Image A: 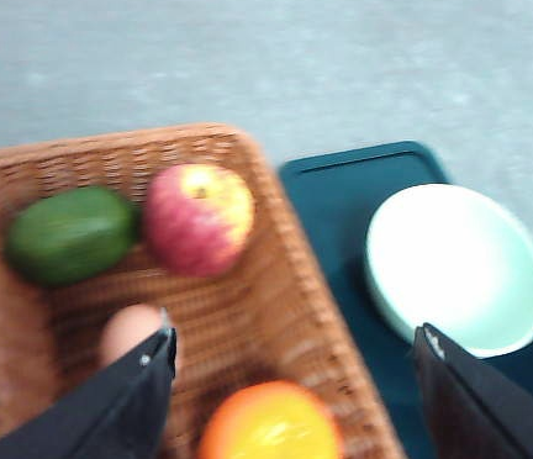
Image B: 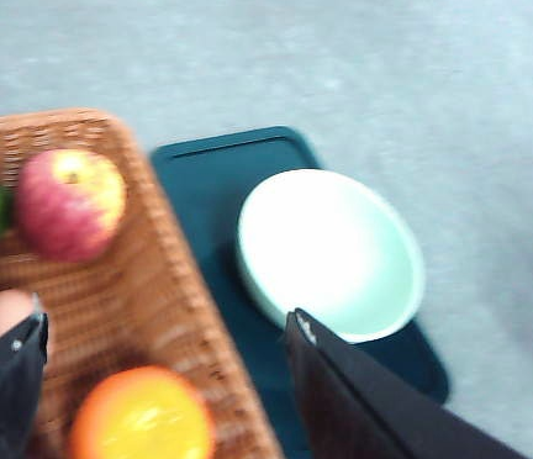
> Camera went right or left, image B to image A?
left
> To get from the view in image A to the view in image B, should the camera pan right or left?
right
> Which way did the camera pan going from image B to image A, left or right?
left
